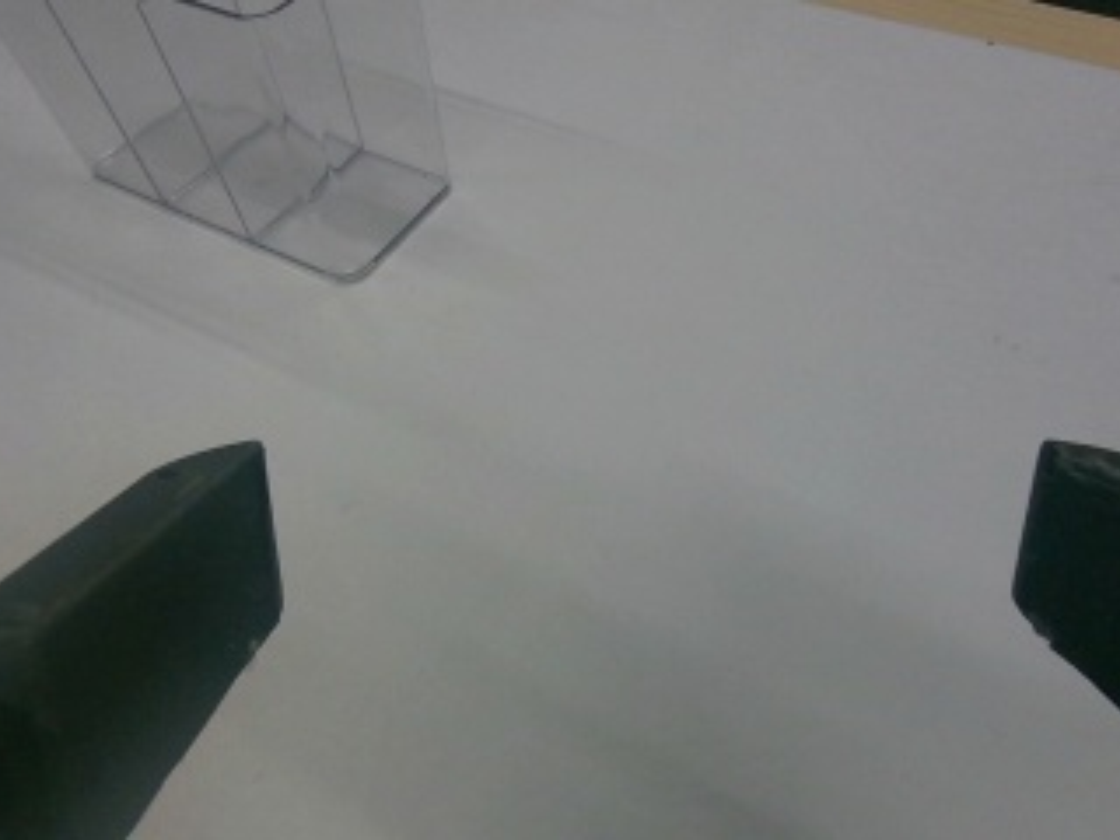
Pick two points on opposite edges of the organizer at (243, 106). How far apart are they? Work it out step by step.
Physical span ≈ 12.8 cm
Opposite edges: (71, 140), (442, 140)
Span in pixels = 442 − 71 = 371 px
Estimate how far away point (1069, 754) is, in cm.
15.8
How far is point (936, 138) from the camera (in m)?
0.281
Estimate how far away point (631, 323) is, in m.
0.230
